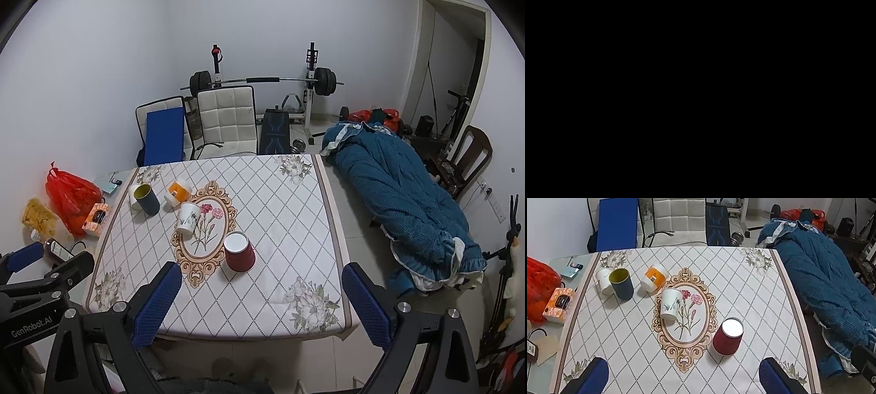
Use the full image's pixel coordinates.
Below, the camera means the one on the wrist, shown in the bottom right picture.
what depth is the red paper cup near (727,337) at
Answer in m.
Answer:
0.483
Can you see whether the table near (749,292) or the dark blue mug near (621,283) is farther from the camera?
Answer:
table
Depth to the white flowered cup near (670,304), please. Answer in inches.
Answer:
23.2
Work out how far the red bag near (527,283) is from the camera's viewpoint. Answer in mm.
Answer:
545
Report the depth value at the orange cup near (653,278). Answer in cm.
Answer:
65.3
